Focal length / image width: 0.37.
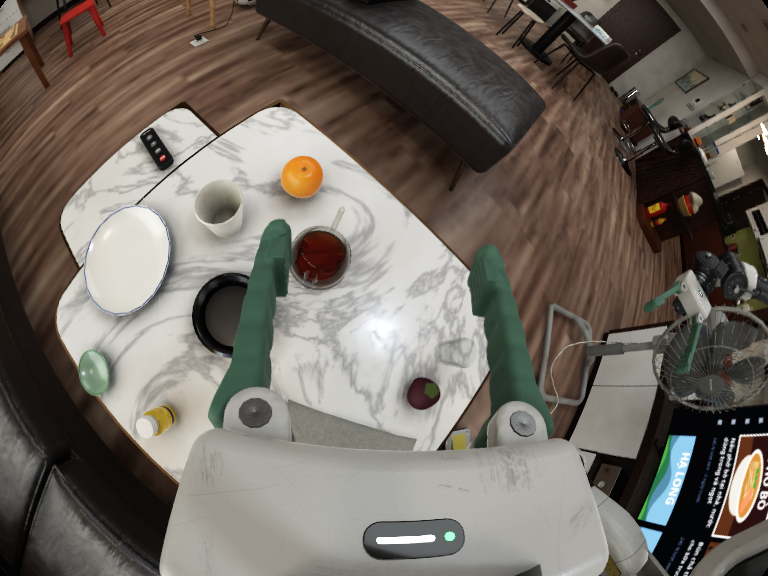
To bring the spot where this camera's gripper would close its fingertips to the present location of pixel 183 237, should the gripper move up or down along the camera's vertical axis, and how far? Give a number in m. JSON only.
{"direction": "up", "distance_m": 0.066}

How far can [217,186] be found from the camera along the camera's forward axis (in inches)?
14.93

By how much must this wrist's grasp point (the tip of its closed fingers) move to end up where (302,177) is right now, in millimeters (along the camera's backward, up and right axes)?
(-256, 159, -133)

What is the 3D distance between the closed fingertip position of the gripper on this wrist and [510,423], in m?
0.13

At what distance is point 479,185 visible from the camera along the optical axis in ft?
4.06

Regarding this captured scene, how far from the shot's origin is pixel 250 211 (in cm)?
45.7

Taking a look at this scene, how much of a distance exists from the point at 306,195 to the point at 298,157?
0.225ft

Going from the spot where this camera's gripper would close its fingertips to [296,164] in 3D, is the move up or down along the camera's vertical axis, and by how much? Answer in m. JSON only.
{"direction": "up", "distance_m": 0.182}

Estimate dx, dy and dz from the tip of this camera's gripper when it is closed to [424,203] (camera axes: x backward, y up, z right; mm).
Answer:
(-931, 317, 162)

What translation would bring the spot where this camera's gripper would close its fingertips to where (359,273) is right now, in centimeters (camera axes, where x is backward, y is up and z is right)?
(-32.6, 0.4, -4.3)

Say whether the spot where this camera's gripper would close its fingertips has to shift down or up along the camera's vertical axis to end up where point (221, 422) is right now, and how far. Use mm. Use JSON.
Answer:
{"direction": "down", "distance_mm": 59}

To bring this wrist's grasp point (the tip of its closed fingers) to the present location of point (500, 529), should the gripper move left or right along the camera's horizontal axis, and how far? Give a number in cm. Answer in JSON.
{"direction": "right", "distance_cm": 2.3}

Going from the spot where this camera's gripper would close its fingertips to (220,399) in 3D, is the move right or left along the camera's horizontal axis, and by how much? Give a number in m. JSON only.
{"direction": "left", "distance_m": 0.047}

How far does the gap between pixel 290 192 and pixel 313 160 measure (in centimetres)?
6.7

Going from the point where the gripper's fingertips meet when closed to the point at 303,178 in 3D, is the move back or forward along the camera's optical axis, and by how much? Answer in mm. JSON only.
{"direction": "forward", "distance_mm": 257}

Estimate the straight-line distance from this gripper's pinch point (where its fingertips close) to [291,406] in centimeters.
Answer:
35.2

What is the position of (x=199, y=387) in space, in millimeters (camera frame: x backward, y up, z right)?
(-374, -159, -295)

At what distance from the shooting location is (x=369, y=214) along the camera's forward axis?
0.53 meters

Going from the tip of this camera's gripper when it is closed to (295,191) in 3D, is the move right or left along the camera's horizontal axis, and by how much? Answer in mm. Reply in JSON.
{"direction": "left", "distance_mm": 148}

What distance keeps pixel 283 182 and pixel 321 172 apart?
0.221ft
